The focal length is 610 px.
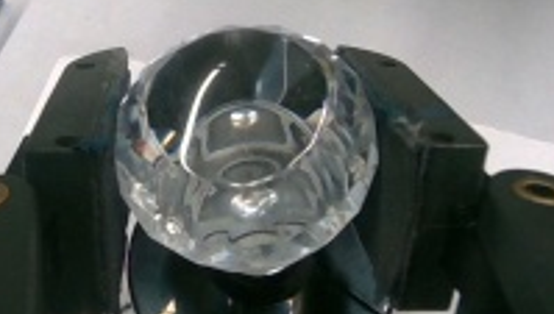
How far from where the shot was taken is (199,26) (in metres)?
0.168

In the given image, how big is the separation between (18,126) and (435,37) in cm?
11.4

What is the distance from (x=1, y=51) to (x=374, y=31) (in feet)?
0.345

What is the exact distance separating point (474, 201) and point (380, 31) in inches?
3.70

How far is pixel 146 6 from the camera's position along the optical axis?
0.172 m

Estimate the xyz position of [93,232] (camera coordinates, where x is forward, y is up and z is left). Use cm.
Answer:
(8.1, -1.0, 2.5)

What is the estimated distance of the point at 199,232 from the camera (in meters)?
0.082

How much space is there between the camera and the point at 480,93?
0.522 ft

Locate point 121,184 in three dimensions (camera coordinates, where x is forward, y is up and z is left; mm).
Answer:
(86, -4, 23)

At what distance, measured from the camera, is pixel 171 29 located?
0.551 feet

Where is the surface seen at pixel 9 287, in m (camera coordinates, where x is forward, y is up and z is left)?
(0.060, -0.014, 0.028)

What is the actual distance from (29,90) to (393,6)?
0.103m

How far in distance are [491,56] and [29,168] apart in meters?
0.127

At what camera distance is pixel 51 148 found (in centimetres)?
7.6

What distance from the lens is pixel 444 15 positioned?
17.1 cm

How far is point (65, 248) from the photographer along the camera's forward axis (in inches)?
3.20

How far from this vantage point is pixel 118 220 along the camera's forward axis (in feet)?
0.287
